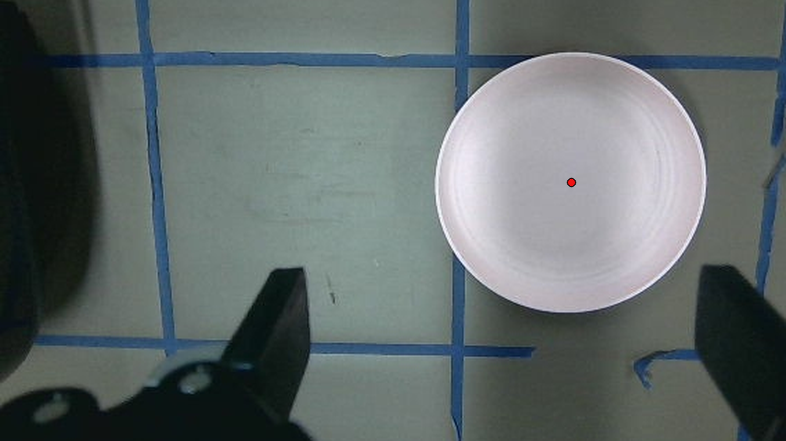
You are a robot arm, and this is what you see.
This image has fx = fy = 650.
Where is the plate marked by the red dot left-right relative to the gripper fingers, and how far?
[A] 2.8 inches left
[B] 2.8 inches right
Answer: [B] 2.8 inches right
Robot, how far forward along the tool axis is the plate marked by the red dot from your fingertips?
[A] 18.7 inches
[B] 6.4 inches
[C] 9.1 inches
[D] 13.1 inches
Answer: [D] 13.1 inches
